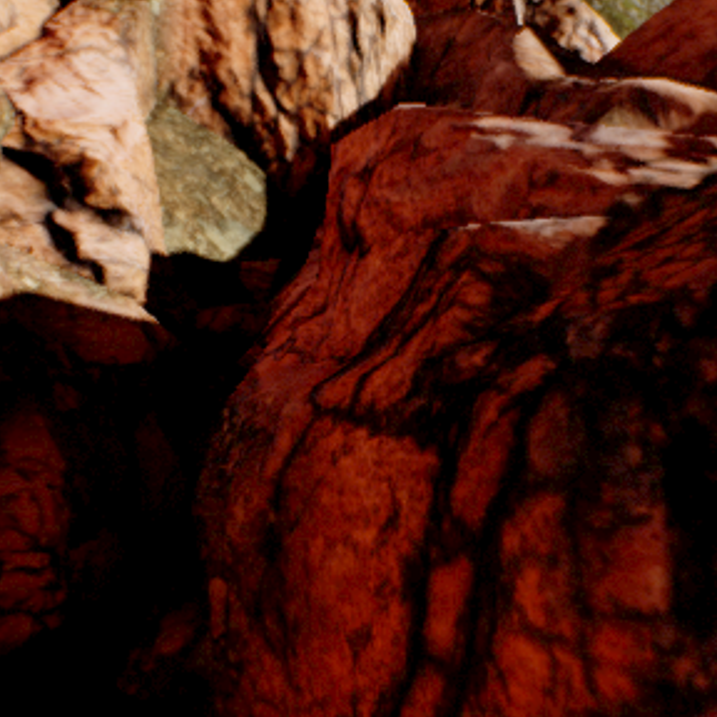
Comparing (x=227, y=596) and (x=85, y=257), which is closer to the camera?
(x=227, y=596)

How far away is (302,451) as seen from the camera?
9.75 metres

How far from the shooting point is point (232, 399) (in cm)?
1258

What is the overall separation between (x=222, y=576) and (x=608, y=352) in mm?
6805

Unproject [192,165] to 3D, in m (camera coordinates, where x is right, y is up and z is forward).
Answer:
(-4.74, 5.59, 23.59)

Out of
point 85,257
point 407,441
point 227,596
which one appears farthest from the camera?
point 85,257

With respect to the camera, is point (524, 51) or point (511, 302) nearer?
point (511, 302)

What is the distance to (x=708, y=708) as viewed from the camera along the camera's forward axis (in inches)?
195

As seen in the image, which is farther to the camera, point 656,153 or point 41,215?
point 41,215

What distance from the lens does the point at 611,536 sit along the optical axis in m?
5.53

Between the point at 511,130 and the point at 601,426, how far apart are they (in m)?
5.67

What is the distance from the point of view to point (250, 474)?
423 inches

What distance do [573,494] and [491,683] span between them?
1704 mm

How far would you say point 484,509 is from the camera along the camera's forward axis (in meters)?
6.66

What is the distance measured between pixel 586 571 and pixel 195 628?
7.70 metres

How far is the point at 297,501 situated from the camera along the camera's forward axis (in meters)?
9.62

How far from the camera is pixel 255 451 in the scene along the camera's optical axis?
10.9m

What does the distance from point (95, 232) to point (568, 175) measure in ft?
39.2

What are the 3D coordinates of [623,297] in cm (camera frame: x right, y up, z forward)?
(237, 54, 696)

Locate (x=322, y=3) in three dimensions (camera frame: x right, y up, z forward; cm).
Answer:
(-111, 1158, 2643)

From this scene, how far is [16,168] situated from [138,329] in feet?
16.8

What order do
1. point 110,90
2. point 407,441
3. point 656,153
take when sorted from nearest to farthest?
point 407,441
point 656,153
point 110,90

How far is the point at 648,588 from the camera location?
5.33 metres
